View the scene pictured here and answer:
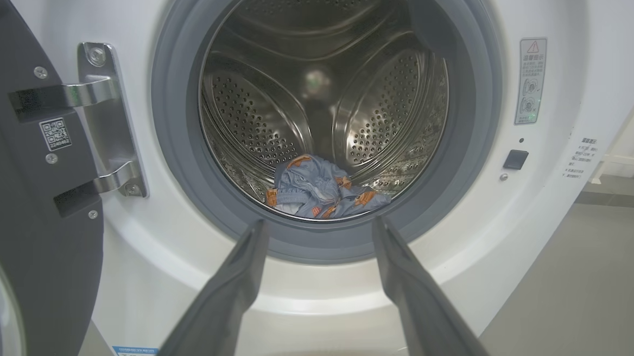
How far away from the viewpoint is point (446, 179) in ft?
0.98

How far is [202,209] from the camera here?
28.9cm

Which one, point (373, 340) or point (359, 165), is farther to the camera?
point (359, 165)

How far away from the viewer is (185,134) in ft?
0.83

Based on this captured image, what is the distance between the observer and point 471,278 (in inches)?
13.48

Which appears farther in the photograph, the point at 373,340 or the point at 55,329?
the point at 373,340

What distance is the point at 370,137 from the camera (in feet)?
2.09

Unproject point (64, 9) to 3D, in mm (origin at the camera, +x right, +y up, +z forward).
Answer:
(-184, 124, 197)

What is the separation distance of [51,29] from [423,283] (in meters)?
0.29

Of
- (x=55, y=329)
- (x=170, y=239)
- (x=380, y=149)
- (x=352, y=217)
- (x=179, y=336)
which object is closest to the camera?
(x=179, y=336)

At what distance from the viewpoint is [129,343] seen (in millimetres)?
369

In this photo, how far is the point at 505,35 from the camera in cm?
22.6

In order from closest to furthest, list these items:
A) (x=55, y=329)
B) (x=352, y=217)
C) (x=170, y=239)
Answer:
(x=55, y=329) < (x=170, y=239) < (x=352, y=217)

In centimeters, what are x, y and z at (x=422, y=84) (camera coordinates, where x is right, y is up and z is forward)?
(23.3, 20.7, 59.1)

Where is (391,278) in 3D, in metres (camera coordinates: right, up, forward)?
(0.022, -0.030, 0.077)

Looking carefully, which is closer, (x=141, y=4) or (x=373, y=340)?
(x=141, y=4)

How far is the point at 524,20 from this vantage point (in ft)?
0.72

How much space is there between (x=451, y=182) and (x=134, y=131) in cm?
32.3

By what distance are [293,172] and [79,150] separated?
26.5 centimetres

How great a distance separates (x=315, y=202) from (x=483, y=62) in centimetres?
29.1

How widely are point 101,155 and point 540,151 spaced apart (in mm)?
431

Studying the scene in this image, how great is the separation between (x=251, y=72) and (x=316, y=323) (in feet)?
1.61

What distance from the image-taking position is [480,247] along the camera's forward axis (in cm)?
32.4
